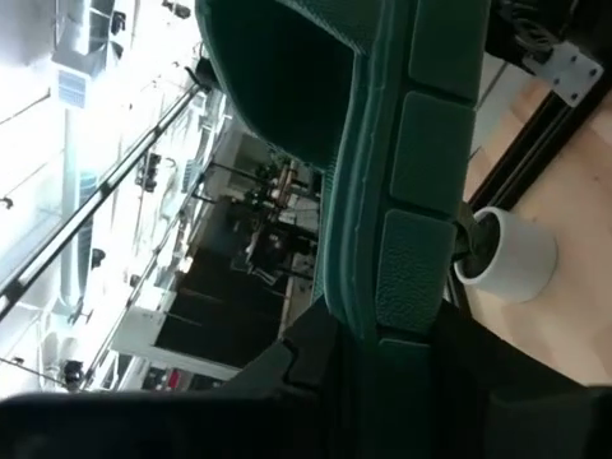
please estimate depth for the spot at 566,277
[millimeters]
425mm

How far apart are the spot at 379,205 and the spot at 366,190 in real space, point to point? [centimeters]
0.4cm

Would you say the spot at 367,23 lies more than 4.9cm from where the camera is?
Yep

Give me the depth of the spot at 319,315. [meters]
0.085m

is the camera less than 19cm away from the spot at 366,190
Yep

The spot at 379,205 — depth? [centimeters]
8.0cm

